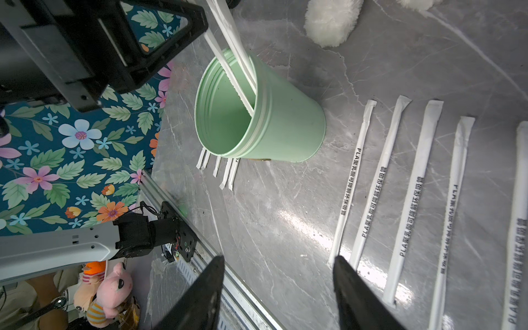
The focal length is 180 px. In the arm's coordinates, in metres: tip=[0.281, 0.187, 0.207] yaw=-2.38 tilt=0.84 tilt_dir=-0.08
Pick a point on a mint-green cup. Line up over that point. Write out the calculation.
Mint-green cup: pixel (283, 133)
Spot straight below the gripper: (359, 216)
Error right in the image ≈ -0.050 m
Error up in the image ≈ 0.092 m
Image right, in the arm's axes = (cos(yaw), sin(yaw)) = (cos(-2.38), sin(-2.38)) = (-0.724, -0.690)
Image up, in the arm's axes = (-sin(yaw), cos(yaw)) = (0.690, -0.724)
Move = error right · image right + error up · image up = -0.050 · (-0.724, -0.690) + 0.092 · (0.690, -0.724) = (0.100, -0.032) m
Target = tip + move = (0.281, 0.187) + (0.100, -0.032) = (0.381, 0.155) m
Distance to move = √(0.100² + (-0.032)²) = 0.105 m
Lined up before moving (within 0.02 m)? 0.105 ≥ 0.02, so no
